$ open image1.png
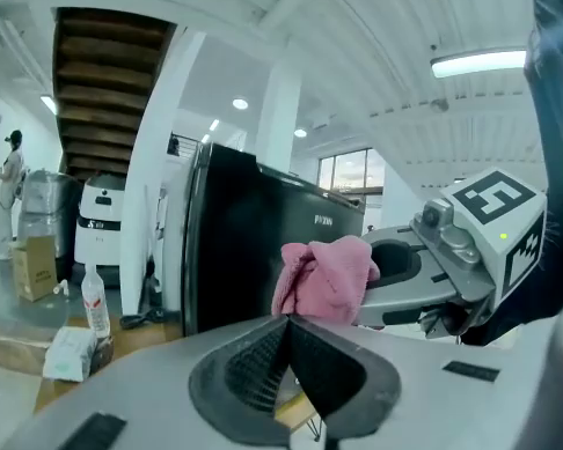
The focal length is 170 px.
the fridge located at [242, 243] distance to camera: 226 mm
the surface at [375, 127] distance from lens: 2338 mm
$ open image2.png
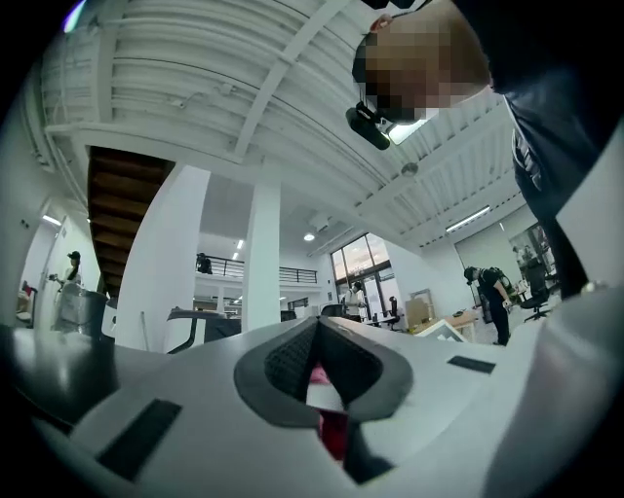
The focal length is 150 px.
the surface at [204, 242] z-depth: 5725 mm
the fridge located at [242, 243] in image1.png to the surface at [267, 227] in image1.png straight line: 42 mm
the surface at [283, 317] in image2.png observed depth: 1819 mm
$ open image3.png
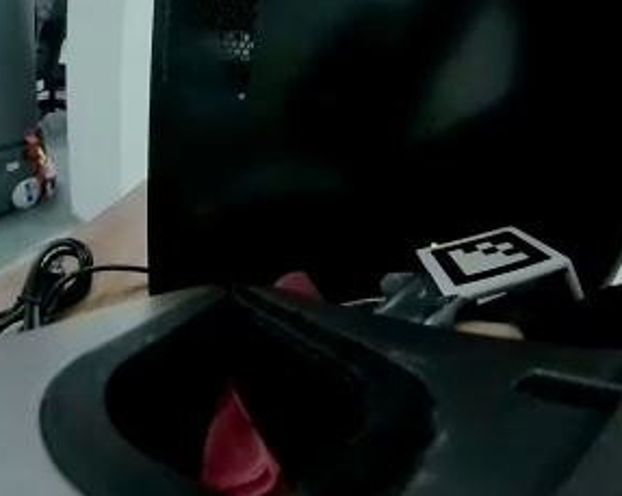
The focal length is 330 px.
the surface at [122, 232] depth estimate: 404 mm
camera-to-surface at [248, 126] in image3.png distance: 205 mm
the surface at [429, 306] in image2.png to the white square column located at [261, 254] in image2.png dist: 5351 mm
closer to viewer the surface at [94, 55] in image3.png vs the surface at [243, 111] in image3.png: the surface at [243, 111] in image3.png
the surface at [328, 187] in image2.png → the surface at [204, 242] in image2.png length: 6421 mm
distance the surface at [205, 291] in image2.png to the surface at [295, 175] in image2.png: 6501 mm
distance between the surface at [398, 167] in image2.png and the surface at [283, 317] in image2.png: 2612 mm
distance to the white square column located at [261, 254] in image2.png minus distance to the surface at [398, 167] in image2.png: -732 mm
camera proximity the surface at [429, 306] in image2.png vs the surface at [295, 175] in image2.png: the surface at [295, 175] in image2.png
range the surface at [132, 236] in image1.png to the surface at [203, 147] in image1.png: 1221 mm
